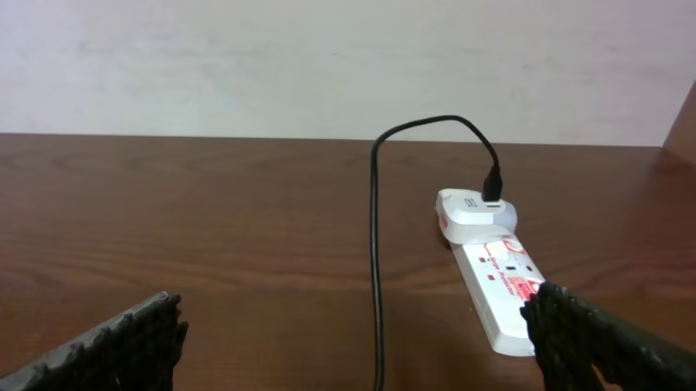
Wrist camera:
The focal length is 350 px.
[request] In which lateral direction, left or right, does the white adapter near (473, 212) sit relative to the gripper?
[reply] Right.
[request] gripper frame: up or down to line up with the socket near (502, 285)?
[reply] Down.
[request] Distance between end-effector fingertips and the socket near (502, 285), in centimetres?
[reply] Approximately 24.5 cm.
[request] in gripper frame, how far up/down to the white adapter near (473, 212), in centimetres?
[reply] Down by 8.1 cm.
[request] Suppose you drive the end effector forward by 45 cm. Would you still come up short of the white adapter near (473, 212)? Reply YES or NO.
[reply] NO.
